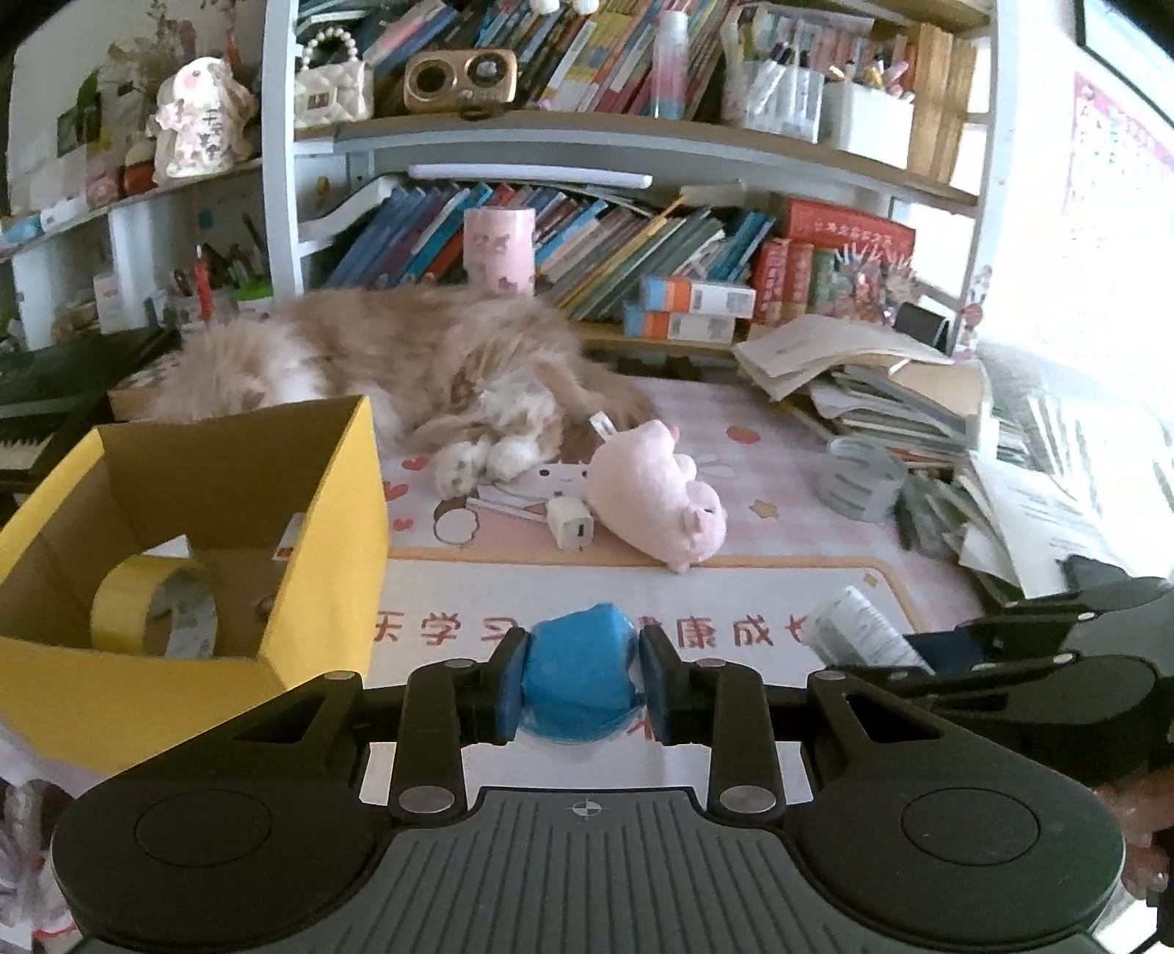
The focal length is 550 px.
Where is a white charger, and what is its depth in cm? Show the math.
Pixel: (571, 525)
Edge pixels: (556, 493), (583, 547)
Span in the image = sqrt((583 - 556)^2 + (547 - 493)^2) = 60 px
True span ≈ 4.5 cm
Distance from the camera = focal length * true span / span in the image = 550 * 4.5 / 60 = 41.2 cm
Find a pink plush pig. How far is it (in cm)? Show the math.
Pixel: (653, 496)
Edge pixels: (611, 434), (693, 565)
Span in the image = sqrt((693 - 611)^2 + (565 - 434)^2) = 155 px
True span ≈ 10.9 cm
Distance from the camera = focal length * true span / span in the image = 550 * 10.9 / 155 = 38.7 cm
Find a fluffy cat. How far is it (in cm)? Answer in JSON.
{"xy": [412, 368], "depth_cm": 48.7}
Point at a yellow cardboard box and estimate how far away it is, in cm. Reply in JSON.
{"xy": [323, 536], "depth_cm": 23.5}
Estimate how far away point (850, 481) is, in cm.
44.6
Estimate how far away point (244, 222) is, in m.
0.752
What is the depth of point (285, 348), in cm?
44.4
